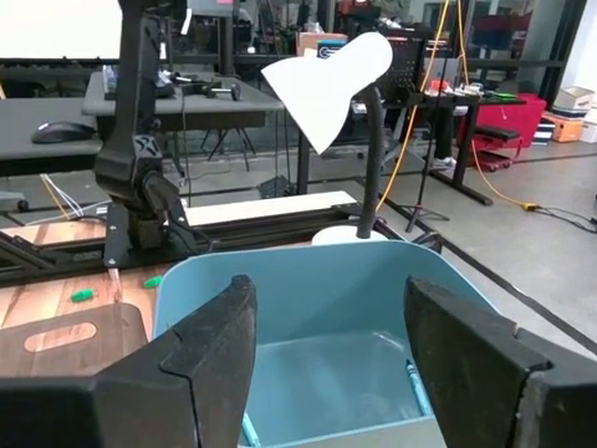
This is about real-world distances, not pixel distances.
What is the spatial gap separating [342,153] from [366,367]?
3345 mm

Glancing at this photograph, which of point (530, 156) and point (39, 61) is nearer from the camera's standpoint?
point (39, 61)

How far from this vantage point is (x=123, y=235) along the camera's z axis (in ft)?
2.010

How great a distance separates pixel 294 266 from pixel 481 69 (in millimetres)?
5136

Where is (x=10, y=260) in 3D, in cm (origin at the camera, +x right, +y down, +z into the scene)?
(-39.4, 5.0, 54.6)

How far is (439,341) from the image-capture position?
84 millimetres

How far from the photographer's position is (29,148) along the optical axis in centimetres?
85.8

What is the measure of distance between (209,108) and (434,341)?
0.937 m

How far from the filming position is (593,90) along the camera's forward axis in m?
4.761

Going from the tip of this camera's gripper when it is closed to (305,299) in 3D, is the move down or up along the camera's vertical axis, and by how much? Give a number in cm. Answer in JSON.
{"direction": "down", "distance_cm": 6.3}

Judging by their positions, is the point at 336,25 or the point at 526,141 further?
the point at 526,141

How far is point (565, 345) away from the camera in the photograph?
67.94 inches

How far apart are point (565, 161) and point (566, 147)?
0.648 meters

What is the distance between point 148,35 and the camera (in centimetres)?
50.3

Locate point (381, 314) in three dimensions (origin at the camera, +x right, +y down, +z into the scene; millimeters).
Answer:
(97, 106, 472)

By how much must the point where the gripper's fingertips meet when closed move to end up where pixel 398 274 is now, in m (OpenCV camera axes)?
(0.104, 0.039, 0.351)

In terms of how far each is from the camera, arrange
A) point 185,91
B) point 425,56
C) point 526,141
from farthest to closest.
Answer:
1. point 526,141
2. point 425,56
3. point 185,91

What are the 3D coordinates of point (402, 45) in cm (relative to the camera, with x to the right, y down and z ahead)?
(57.2, -98.2, 220.5)

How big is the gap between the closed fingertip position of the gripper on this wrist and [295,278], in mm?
317

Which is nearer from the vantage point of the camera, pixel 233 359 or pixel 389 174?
pixel 233 359

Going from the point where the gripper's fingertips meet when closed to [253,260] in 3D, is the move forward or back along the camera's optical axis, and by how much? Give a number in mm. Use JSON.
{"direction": "forward", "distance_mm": 294}

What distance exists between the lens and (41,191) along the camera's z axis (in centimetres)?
282.4

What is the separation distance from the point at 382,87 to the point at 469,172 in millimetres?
1769

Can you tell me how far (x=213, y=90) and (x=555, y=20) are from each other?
5.349 meters

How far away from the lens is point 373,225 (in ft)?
2.266

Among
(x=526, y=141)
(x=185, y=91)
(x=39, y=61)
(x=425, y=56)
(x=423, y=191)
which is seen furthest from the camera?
(x=526, y=141)

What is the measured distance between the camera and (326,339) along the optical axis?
458 millimetres
